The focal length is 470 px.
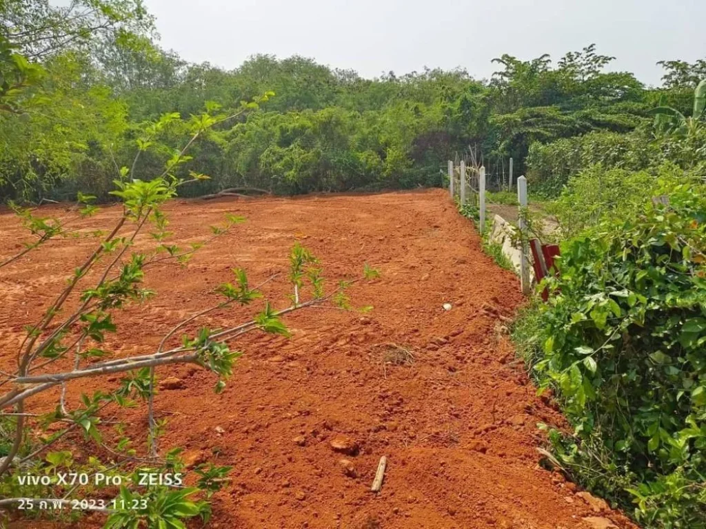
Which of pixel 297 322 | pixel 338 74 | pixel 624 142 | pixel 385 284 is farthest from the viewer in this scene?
pixel 338 74

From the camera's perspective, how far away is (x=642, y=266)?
7.56 ft

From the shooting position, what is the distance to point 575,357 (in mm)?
2426

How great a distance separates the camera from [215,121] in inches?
64.7

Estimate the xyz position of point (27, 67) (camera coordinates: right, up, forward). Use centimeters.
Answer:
(-87, 53, 125)

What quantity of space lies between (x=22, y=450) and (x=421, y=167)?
1784 centimetres

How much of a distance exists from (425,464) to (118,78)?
1153 inches

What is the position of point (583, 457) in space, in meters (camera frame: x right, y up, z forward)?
(1.22, -1.02, 2.47)

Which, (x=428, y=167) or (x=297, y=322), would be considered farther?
(x=428, y=167)

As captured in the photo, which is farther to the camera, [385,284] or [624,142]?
[624,142]

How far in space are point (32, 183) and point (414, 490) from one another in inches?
778

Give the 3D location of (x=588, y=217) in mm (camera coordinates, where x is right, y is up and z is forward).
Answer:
(2398, 481, 4746)

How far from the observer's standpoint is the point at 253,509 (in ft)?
6.72

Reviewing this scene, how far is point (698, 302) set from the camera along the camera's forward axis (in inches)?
80.4

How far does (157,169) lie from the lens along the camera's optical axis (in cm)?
1812

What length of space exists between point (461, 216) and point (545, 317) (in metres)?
7.81

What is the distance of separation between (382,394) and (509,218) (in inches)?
333

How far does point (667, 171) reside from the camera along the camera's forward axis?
5621 millimetres

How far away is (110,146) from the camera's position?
2.05 meters

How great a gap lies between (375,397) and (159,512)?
82.2 inches

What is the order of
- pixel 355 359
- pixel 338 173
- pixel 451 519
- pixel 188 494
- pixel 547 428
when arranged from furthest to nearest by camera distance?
pixel 338 173
pixel 355 359
pixel 547 428
pixel 451 519
pixel 188 494

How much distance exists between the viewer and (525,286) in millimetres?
4957

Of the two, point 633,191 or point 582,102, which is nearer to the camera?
point 633,191
